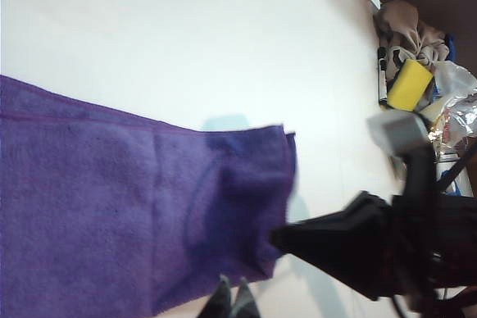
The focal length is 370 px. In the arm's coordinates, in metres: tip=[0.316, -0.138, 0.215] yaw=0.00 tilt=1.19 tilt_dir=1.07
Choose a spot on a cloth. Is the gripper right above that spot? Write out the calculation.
Cloth: at (128, 210)
Going straight down, the gripper lands at: (2, 300)
Offset right in the image ≈ 0.065 m
Offset up in the image ≈ 0.064 m
Image right, in the arm's axes = (cos(yaw), sin(yaw)) = (cos(0.00), sin(0.00)) = (1.000, 0.000)
Image up, in the arm's axes = (-sin(yaw), cos(yaw)) = (0.000, 1.000)
Move = offset right · image right + offset up · image up = 0.065 · (1.000, 0.000) + 0.064 · (0.000, 1.000) = (0.065, 0.064) m
Target = tip + move = (0.316, -0.138) + (0.065, 0.064) = (0.381, -0.074) m
Distance to move = √(0.065² + 0.064²) = 0.091 m
Lined up (within 0.02 m)? 0.091 ≥ 0.02, so no
